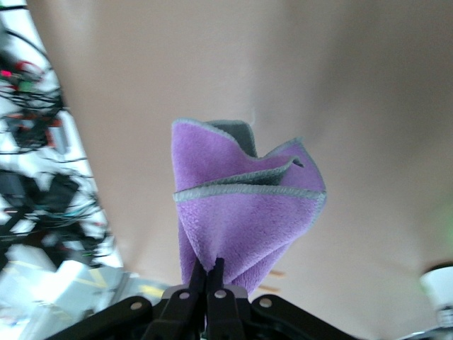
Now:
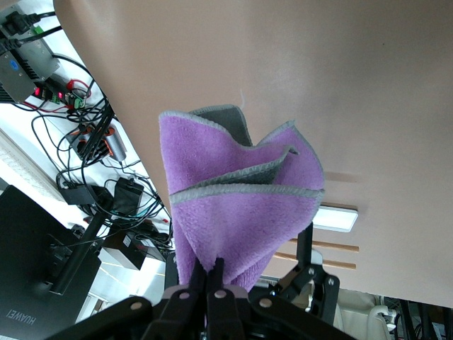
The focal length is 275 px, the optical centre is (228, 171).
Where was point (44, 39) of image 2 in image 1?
[2, 13]
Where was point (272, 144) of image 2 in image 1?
moved
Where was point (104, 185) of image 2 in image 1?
[35, 177]
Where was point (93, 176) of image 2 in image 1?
[24, 165]
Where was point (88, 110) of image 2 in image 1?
[36, 96]
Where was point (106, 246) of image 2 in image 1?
[26, 243]
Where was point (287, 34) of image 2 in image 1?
[252, 72]
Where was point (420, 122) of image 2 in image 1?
[349, 171]
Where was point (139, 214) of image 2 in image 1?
[71, 213]
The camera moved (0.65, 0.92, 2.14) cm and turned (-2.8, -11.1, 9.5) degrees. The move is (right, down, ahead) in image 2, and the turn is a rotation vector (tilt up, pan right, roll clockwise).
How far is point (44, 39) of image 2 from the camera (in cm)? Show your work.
In image 1: (2, 13)
Lens distortion: small
With the camera's turn undone = (2, 13) rotated by (2.8, 11.1, -9.5) degrees = (55, 49)
Parallax in x = 55 - 44 = 11 px
Pixels from centre = 55 - 228 = -173 px
Depth = (focal length * move right - pixels from centre * move ahead) / parallax = (275 * 0.65 - (-173) * 2.14) / 11 = (178.75 - (-370.22)) / 11 = 548.97 / 11 = 49.9 cm
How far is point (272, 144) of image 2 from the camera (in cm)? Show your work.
In image 1: it moved, so can't triangulate
Estimated depth ≈ 18.1 cm
